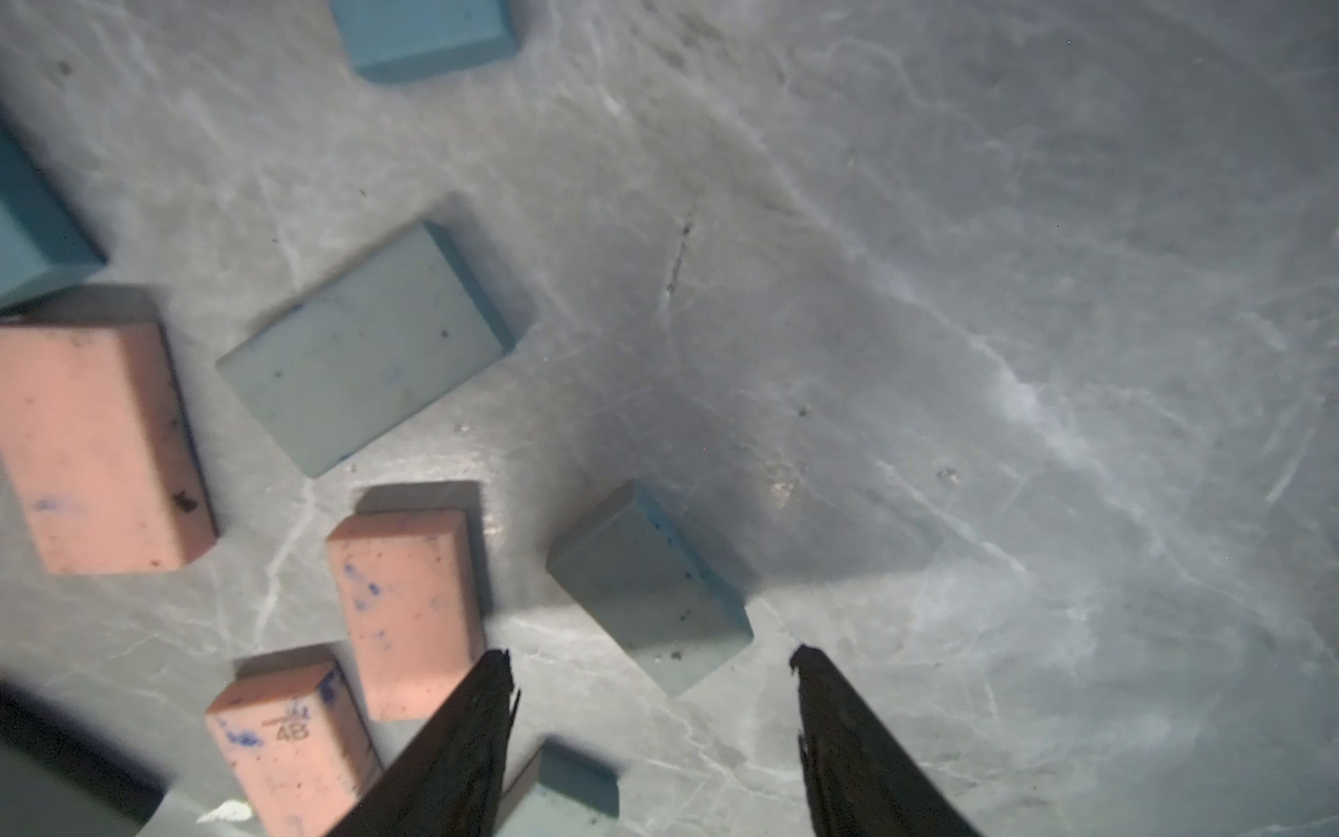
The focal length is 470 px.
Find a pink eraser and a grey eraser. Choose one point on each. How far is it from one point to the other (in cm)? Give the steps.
Pink eraser: pixel (409, 609), depth ≈ 9.8 cm
Grey eraser: pixel (645, 587), depth ≈ 10.2 cm
Difference across the image ≈ 4.9 cm
Depth difference = 10.2 - 9.8 = 0.4 cm
Total distance = √(difference across the image² + depth difference²) = √(4.9² + 0.4²) = 4.9 cm
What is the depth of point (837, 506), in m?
0.111
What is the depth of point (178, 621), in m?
0.105
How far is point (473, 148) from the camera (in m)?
0.084
